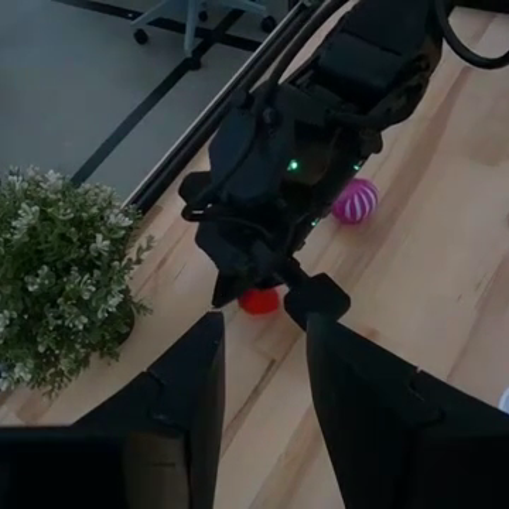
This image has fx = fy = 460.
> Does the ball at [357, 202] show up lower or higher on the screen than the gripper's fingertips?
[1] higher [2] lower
[1] higher
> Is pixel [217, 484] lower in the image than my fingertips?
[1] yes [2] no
[1] yes
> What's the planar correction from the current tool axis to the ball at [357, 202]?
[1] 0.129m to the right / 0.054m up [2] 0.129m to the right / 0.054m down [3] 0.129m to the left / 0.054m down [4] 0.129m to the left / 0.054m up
[2] 0.129m to the right / 0.054m down
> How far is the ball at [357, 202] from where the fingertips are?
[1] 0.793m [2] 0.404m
[2] 0.404m
